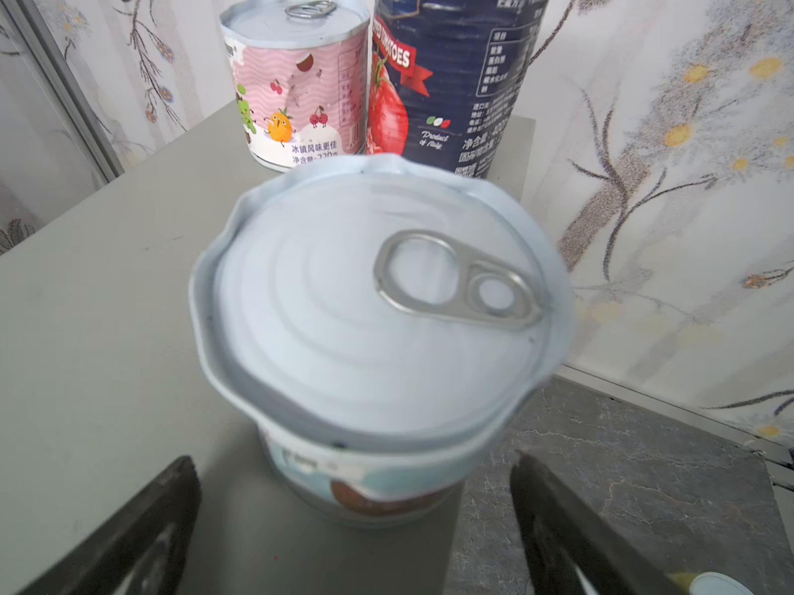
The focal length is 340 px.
Operator: Shift needed to aim at the short pink can seen at column 297, row 48, excluding any forward motion?
Robot: Left by 0.9 inches, up by 4.3 inches
Operator: sideways move needed to align with the tall dark blue can seen at column 452, row 48?
Robot: Right by 1.6 inches
Operator: Please estimate how far the short pink can seen at column 297, row 48 lies ahead of the gripper tips along its pointing axis.
Robot: 4.5 inches
